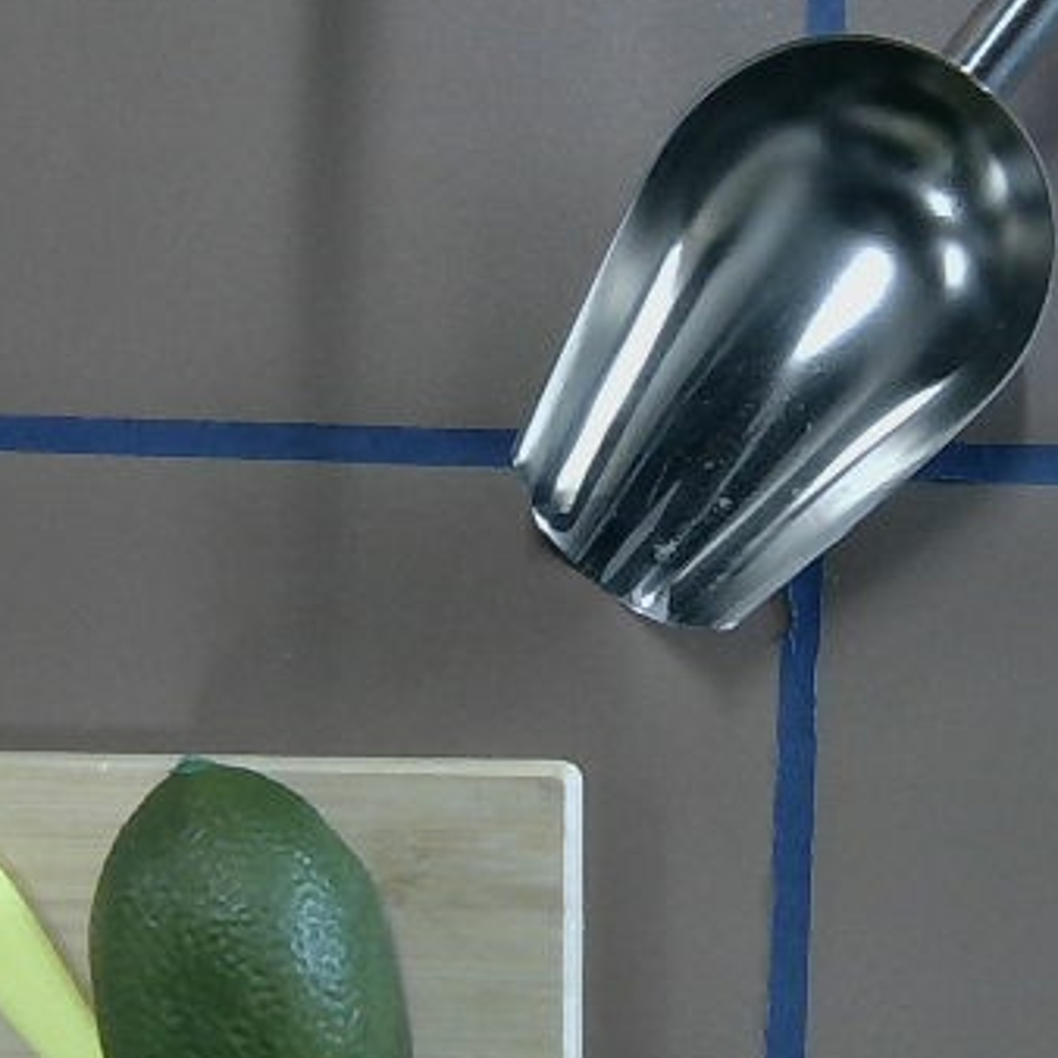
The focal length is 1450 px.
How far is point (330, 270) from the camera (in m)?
0.39
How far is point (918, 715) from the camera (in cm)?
36.7
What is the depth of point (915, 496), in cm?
37.1
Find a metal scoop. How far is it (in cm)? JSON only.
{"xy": [821, 286], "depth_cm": 34.9}
